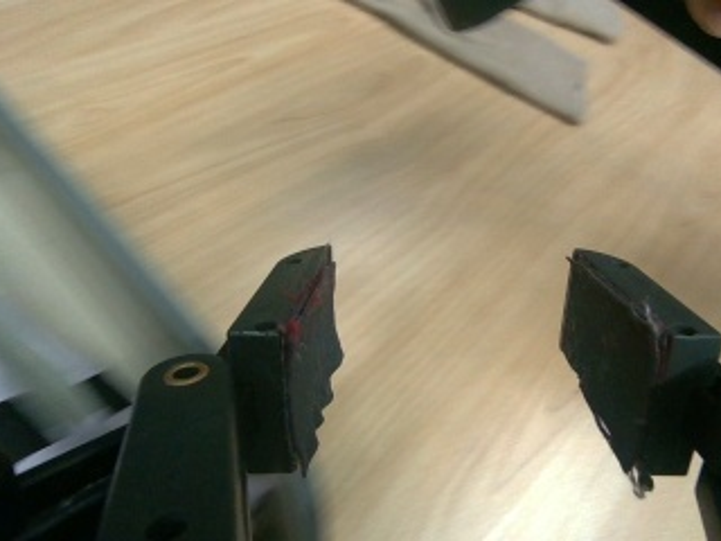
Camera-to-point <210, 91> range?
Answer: roughly 31.1cm
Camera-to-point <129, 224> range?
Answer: roughly 25.0cm
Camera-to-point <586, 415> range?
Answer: roughly 23.2cm
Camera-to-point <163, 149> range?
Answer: roughly 27.9cm
